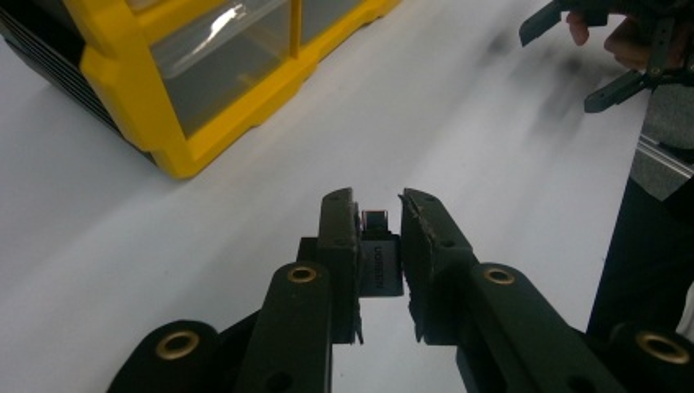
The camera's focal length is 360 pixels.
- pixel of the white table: (203, 246)
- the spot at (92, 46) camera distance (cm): 14.8
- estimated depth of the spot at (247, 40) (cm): 23.4
